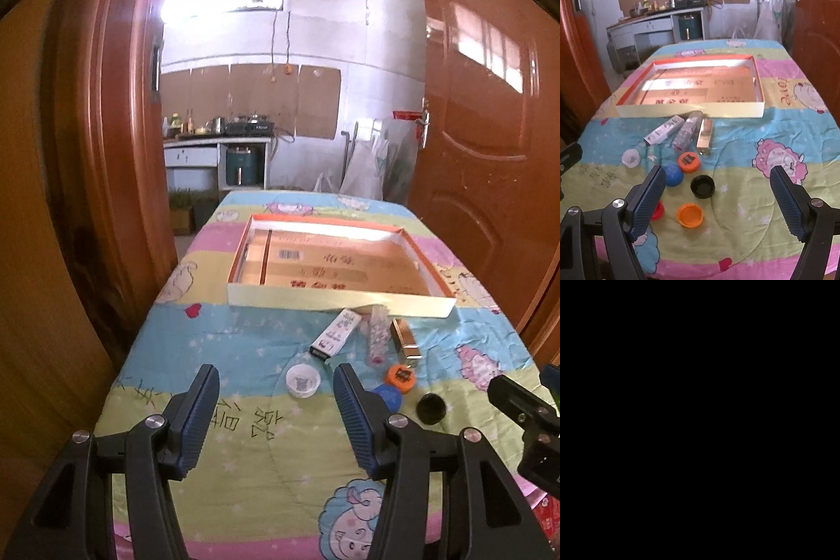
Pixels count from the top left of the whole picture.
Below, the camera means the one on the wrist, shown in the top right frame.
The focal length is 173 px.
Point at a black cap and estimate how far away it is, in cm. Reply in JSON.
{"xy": [703, 186], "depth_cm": 21.1}
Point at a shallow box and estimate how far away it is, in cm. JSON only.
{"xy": [692, 107], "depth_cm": 30.1}
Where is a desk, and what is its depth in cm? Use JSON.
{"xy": [820, 126], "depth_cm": 27.7}
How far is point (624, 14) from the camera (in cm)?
184.1
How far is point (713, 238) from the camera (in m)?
0.16
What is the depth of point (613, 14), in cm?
182.8
